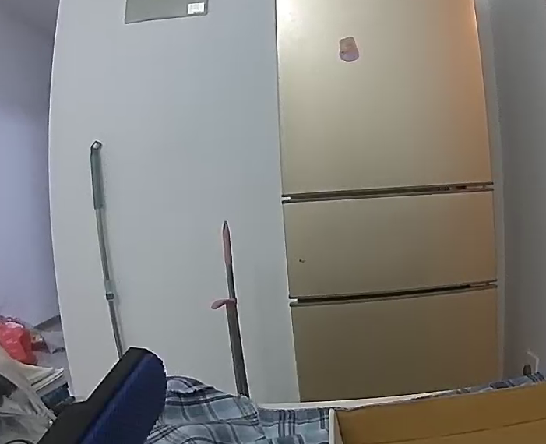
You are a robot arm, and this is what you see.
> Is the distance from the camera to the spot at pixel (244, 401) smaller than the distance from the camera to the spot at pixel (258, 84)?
yes
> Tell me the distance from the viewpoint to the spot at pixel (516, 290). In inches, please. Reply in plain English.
That's 59.6 inches.
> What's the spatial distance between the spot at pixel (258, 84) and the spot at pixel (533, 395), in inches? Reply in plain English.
Around 57.1 inches.
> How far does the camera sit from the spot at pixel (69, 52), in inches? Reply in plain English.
Around 66.9 inches.
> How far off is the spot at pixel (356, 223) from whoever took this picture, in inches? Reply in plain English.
I'd say 44.6 inches.
